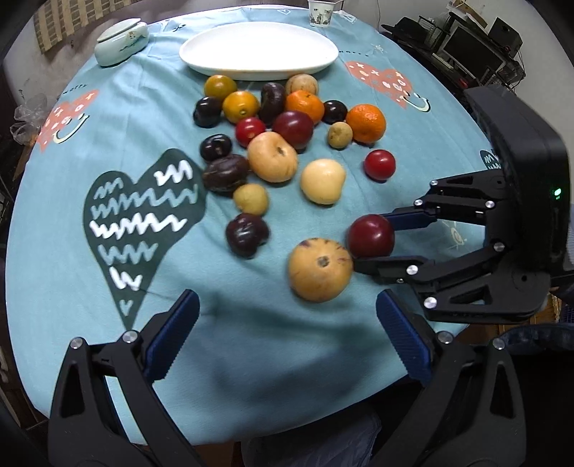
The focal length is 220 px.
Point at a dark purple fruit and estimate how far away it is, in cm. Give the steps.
Pixel: (248, 234)
Endpoints: (231, 250), (261, 217)
Apparent size = √((261 − 231)² + (250 − 217)²) = 45 px
True size ≈ 3.3 cm
Depth = focal length × true size ÷ apparent size = 220 × 3.3 ÷ 45 = 16.1 cm
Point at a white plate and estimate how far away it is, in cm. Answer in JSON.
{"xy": [258, 54], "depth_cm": 28.0}
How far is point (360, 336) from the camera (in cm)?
14.8
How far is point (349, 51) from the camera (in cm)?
34.4
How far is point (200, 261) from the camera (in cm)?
15.4
